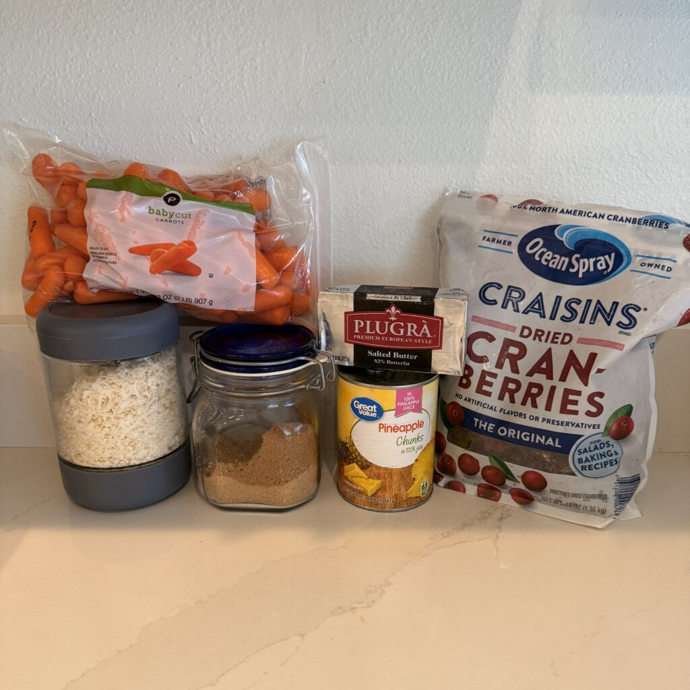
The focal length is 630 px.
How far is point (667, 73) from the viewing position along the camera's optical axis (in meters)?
0.76

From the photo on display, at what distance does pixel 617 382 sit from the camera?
0.73 m

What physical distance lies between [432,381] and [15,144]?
586mm

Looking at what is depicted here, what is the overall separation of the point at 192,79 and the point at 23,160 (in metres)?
0.23

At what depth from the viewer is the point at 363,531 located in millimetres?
736

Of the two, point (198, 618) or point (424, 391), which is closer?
point (198, 618)

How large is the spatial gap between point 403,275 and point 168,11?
1.41 feet

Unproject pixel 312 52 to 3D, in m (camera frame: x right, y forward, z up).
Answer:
(-0.04, 0.75, 0.35)

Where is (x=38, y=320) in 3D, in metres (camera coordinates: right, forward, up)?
(-0.34, 0.71, 0.03)

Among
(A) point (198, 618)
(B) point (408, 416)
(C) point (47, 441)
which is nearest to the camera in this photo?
(A) point (198, 618)

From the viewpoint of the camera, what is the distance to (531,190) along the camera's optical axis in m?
0.81

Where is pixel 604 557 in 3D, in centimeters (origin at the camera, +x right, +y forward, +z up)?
(29, 70, -24)

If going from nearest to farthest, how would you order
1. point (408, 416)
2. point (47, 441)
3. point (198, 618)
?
point (198, 618)
point (408, 416)
point (47, 441)

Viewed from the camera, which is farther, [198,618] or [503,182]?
[503,182]

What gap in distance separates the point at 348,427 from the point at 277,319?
0.51ft

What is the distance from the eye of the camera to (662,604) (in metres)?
0.63

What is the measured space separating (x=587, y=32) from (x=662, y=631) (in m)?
0.66

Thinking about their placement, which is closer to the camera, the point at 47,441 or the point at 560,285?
the point at 560,285

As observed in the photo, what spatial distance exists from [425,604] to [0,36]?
804 mm

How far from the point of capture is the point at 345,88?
0.77 m

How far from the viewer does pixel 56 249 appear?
30.0 inches

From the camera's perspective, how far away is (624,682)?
54 cm

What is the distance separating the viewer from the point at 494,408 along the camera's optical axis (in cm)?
77
